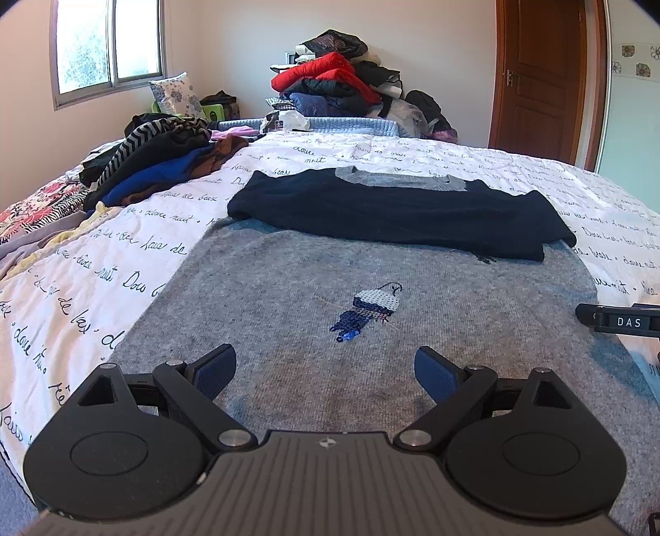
Depth to point <396, 320>, please. Answer in a sentence.
Its depth is about 21.5 cm.
Which of point <540, 150> or point <159, 299> is the shorter distance from the camera? Tell me briefly.
point <159, 299>
Along the viewing direction, how far away is point <169, 175>? Tell me briefly.
Around 47.2 cm.
Range to point <193, 287>? Tell me briefly.
About 24.3 cm from the camera.
For point <536, 112> and point <77, 315>, whose distance to the camera is larger? Tell me briefly.
Looks like point <536, 112>.
